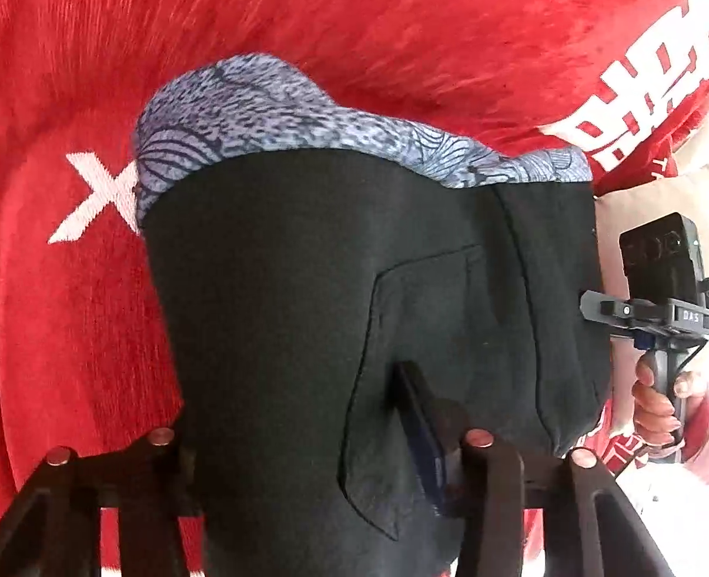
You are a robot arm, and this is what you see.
I need to know which is nearer the camera, the pants at pixel (348, 318) or the point at (74, 430).
=> the pants at pixel (348, 318)
Which one is more in the foreground, the point at (46, 253) or the point at (271, 453)?
=> the point at (271, 453)
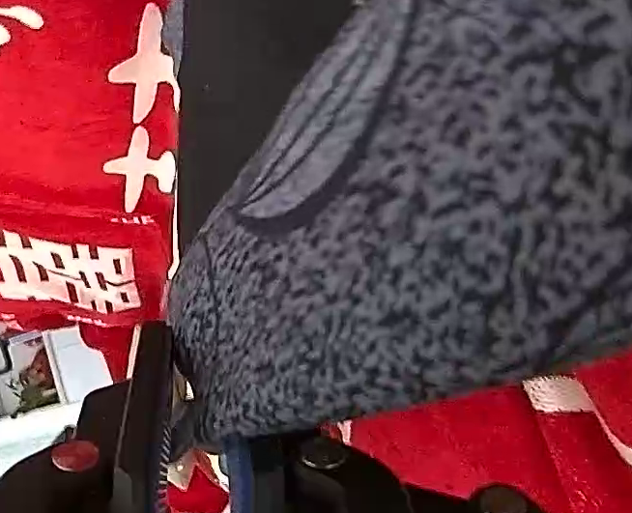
I need to know which is nearer the camera, the point at (38, 153) or the point at (66, 260).
=> the point at (38, 153)
Which one is more in the foreground, the point at (71, 232) or the point at (5, 154)?
=> the point at (5, 154)
